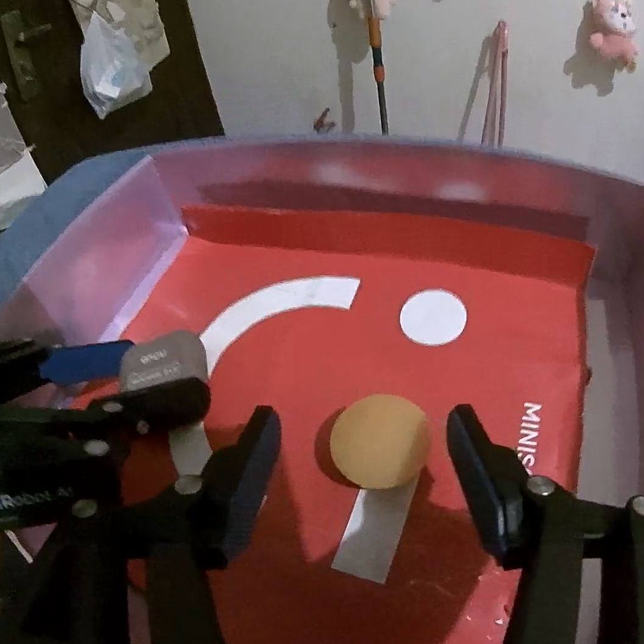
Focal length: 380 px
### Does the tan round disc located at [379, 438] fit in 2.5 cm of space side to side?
No

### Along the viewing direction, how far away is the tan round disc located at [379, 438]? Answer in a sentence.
From the lens, the tan round disc located at [379, 438] is about 13.4 cm away.

